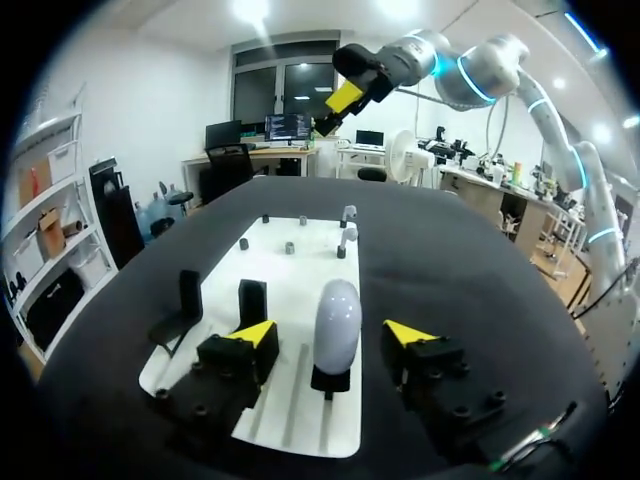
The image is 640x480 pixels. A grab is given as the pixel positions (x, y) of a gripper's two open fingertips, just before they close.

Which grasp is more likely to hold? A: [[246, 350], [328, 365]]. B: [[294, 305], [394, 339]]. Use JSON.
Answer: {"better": "B", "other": "finger_hits_object"}

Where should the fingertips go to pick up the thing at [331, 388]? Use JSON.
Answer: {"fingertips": [[294, 341], [375, 347]]}

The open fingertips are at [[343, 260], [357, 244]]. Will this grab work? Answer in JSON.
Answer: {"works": true}

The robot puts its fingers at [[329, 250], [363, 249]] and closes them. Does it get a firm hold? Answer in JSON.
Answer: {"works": true}

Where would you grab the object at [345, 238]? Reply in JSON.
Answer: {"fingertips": [[323, 252], [369, 249]]}

